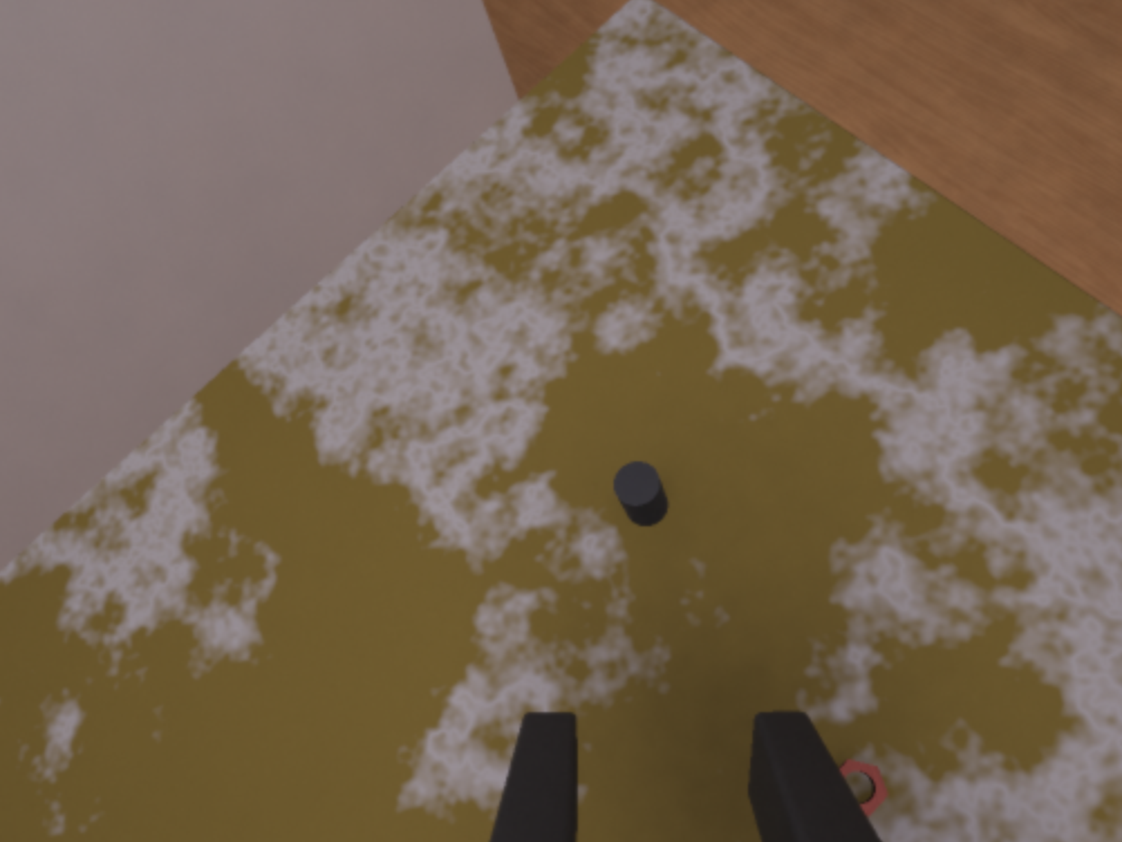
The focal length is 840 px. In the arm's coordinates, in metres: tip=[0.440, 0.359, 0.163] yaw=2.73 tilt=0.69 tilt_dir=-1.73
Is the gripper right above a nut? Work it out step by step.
Nut: at (874, 778)
Going straight down, the gripper lands at: (730, 769)
Gap right in the image: about 0.046 m
Gap up in the image: about -0.003 m
Image right, in the arm's axes = (cos(yaw), sin(yaw)) = (cos(2.73), sin(2.73)) = (-0.916, 0.400)
Image up, in the arm's axes = (-sin(yaw), cos(yaw)) = (-0.400, -0.916)
Move = gap right * image right + gap up * image up = 0.046 * (-0.916, 0.400) + (-0.003) * (-0.400, -0.916) = (-0.041, 0.021) m
New position = tip + move = (0.440, 0.359) + (-0.041, 0.021) = (0.399, 0.380) m
Length of the move = sqrt((-0.041)^2 + 0.021^2) = 0.046 m
Lined up (within 0.02 m)? 0.046 >= 0.02, so no
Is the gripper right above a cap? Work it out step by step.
Cap: at (641, 493)
Going straight down, the gripper lands at: (730, 769)
Gap right in the image: about -0.025 m
Gap up in the image: about 0.094 m
Image right, in the arm's axes = (cos(yaw), sin(yaw)) = (cos(2.73), sin(2.73)) = (-0.916, 0.400)
Image up, in the arm's axes = (-sin(yaw), cos(yaw)) = (-0.400, -0.916)
Move = gap right * image right + gap up * image up = -0.025 * (-0.916, 0.400) + 0.094 * (-0.400, -0.916) = (-0.015, -0.096) m
New position = tip + move = (0.440, 0.359) + (-0.015, -0.096) = (0.425, 0.263) m
Length of the move = sqrt((-0.015)^2 + (-0.096)^2) = 0.097 m
Lined up (within 0.02 m)? 0.097 >= 0.02, so no
